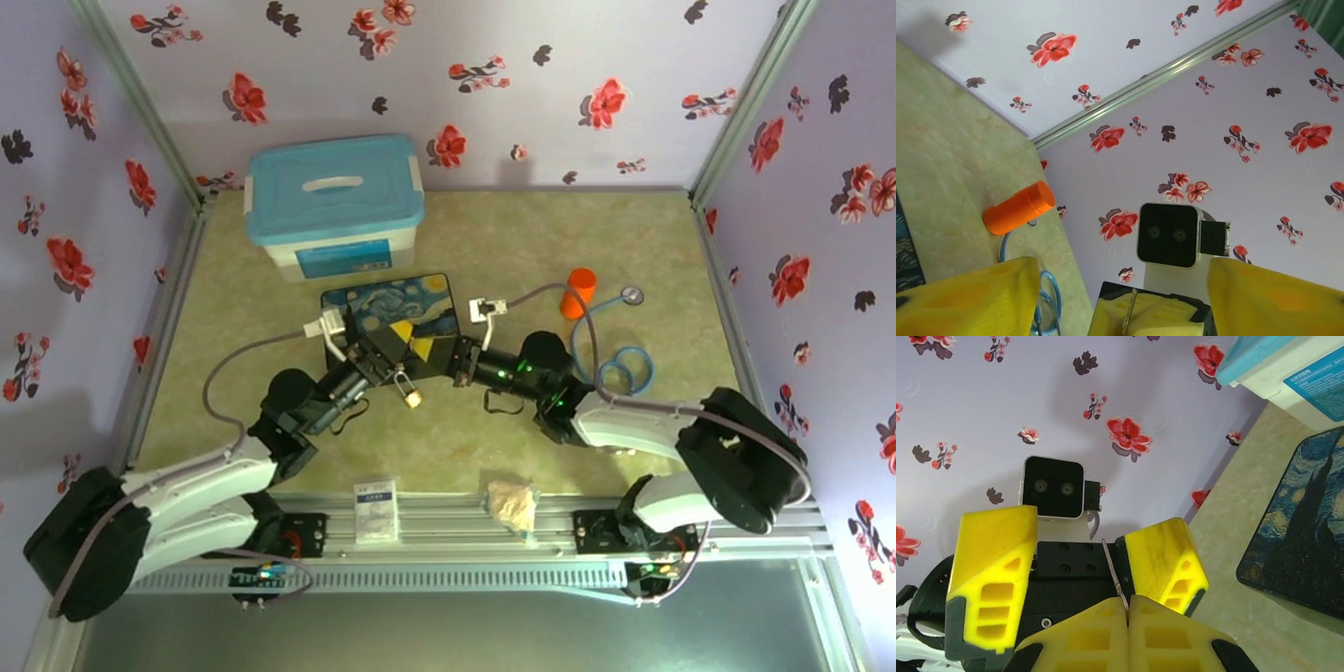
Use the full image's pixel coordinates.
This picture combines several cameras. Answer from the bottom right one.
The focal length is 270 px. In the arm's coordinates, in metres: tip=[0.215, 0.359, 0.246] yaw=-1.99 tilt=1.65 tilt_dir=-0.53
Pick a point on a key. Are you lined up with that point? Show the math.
Key: at (1115, 578)
Going straight down, the gripper lands at: (1127, 611)
Error right in the image ~ -0.030 m
Error up in the image ~ 0.071 m
Image right, in the arm's axes = (cos(yaw), sin(yaw)) = (cos(-1.99), sin(-1.99)) = (-0.407, -0.913)
Image up, in the arm's axes = (-sin(yaw), cos(yaw)) = (0.913, -0.407)
Move = error right * image right + error up * image up = -0.030 * (-0.407, -0.913) + 0.071 * (0.913, -0.407) = (0.077, -0.002) m
New position = tip + move = (0.215, 0.359) + (0.077, -0.002) = (0.292, 0.357) m
Length of the move = sqrt(0.077**2 + (-0.002)**2) = 0.077 m
Lined up (within 0.02 m)? 0.077 >= 0.02, so no
